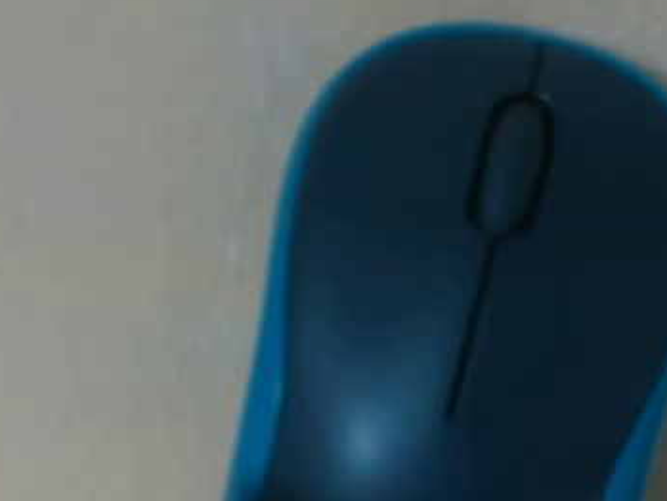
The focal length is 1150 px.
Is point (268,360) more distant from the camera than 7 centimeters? yes
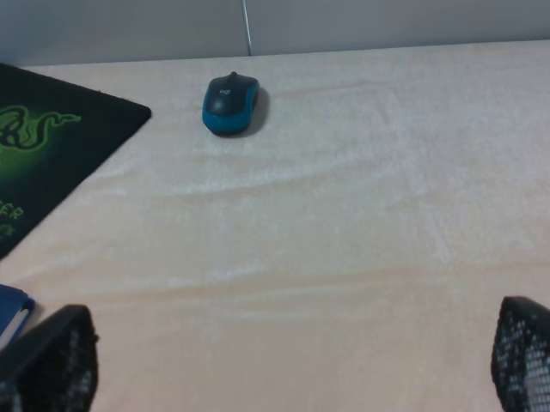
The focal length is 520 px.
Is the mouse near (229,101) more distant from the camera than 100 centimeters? no
